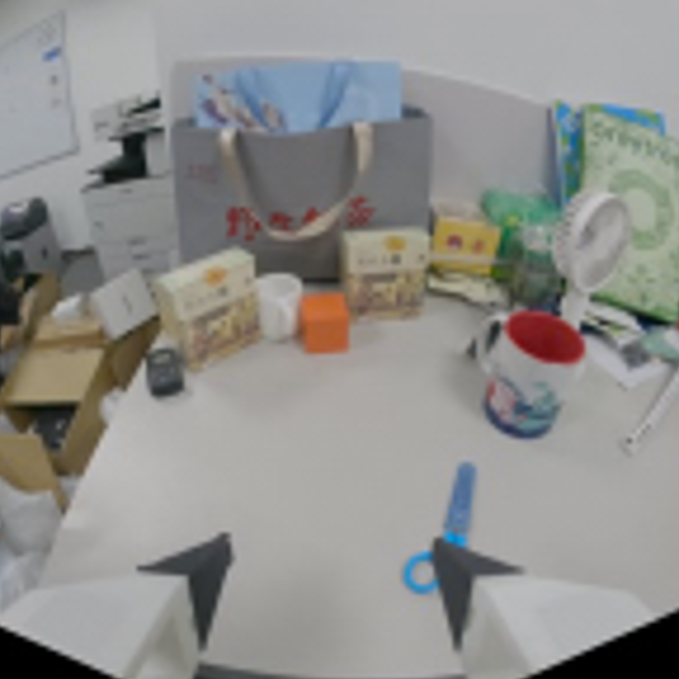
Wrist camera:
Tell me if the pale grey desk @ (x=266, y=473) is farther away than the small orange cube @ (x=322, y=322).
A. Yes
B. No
B
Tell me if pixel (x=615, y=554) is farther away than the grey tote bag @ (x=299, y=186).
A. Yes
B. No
B
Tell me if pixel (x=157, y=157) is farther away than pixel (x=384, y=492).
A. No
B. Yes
B
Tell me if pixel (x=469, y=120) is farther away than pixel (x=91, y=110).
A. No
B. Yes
A
